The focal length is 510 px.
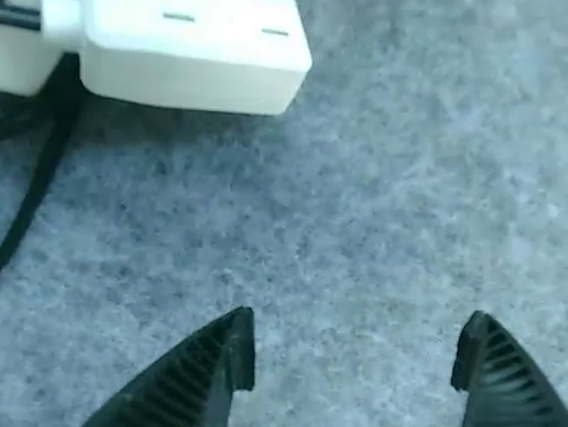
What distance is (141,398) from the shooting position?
0.304 feet

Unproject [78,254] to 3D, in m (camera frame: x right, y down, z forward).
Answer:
(-0.055, 0.011, 0.138)

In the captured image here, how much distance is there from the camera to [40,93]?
0.13m

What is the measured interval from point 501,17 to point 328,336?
0.337ft

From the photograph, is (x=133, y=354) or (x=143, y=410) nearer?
(x=143, y=410)

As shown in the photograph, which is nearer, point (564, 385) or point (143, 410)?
point (143, 410)

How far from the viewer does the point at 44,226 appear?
5.43 inches

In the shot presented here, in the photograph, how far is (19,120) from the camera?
12.8cm

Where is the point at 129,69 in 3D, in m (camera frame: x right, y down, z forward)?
(-0.031, -0.029, 0.105)

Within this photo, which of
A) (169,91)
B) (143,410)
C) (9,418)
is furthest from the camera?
(9,418)

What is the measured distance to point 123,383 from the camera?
139mm

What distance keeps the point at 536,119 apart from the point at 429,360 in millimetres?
75

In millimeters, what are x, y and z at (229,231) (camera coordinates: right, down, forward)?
(-15, 5, 141)

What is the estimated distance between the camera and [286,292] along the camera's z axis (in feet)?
0.47

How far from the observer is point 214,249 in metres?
0.14

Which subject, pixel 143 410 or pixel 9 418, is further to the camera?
pixel 9 418

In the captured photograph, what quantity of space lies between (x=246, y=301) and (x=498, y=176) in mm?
79

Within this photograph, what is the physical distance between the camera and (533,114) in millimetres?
146

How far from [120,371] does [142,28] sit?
8.8 centimetres

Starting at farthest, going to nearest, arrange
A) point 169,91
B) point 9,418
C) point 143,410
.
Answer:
point 9,418 → point 169,91 → point 143,410

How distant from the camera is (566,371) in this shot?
0.15m

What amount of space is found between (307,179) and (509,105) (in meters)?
0.06

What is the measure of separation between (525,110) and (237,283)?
9.5 centimetres
